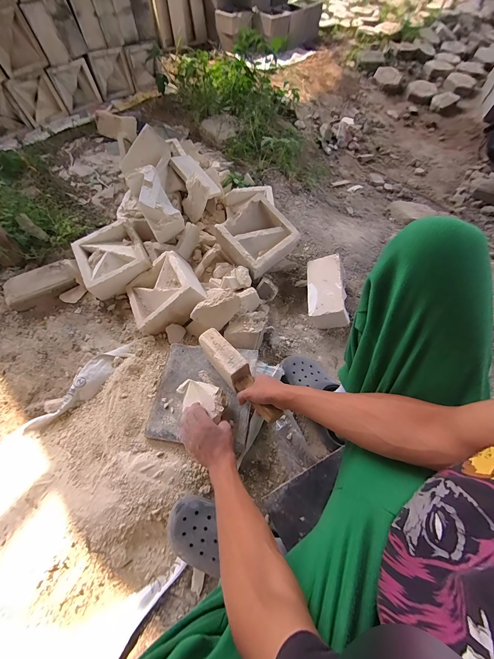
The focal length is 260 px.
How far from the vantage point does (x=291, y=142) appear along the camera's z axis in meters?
1.143

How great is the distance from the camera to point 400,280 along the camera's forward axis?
35.8 centimetres

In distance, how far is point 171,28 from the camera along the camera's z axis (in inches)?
70.74

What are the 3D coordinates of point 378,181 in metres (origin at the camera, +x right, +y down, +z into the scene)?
(0.763, -0.860, 1.523)

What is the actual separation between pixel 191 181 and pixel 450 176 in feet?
5.336

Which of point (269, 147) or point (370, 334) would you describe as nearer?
point (370, 334)

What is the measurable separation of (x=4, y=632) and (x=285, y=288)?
1020 mm

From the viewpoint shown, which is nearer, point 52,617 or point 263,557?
point 263,557

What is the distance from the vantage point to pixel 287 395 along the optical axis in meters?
0.475

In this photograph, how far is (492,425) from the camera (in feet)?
0.864

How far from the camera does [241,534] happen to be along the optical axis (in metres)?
0.321

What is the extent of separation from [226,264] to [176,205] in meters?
0.326

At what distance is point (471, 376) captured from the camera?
335 millimetres

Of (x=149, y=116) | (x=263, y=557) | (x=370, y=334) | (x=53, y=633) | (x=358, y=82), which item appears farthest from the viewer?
(x=358, y=82)

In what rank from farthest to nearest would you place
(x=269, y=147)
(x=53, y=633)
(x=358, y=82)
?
(x=358, y=82) → (x=269, y=147) → (x=53, y=633)

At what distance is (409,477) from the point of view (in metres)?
0.337

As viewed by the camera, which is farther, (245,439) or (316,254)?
(316,254)

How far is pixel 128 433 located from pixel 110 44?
72.13 inches

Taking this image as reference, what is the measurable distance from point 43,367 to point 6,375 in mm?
104

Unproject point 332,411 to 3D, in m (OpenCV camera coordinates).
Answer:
(0.134, 0.129, 0.411)

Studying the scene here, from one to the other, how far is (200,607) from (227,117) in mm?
1634

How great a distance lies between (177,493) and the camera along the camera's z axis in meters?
0.583

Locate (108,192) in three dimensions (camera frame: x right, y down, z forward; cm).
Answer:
(-60.4, -59.8, 114.6)
